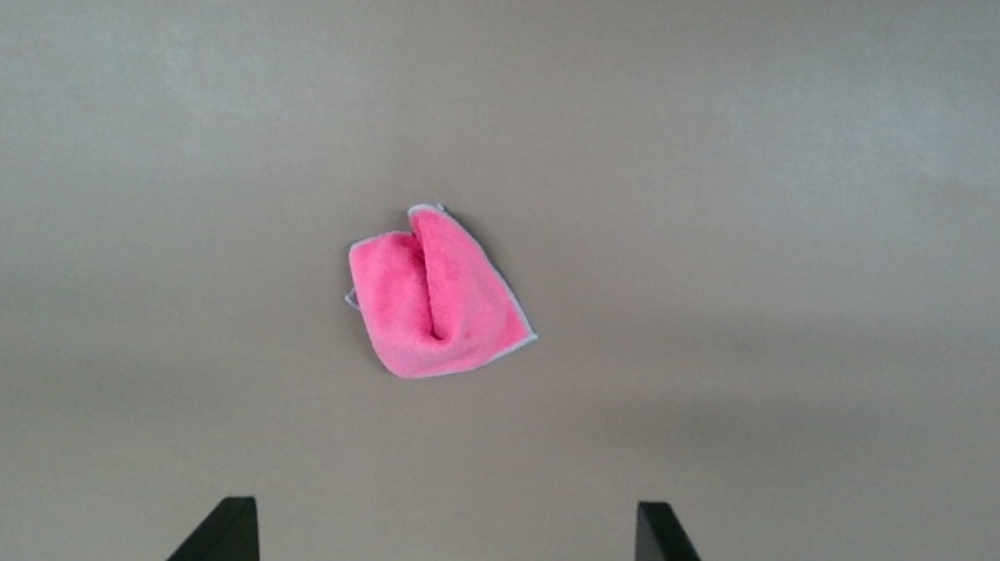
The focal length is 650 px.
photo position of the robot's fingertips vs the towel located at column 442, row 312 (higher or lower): Lower.
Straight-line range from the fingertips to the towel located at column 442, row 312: 36.0 centimeters.
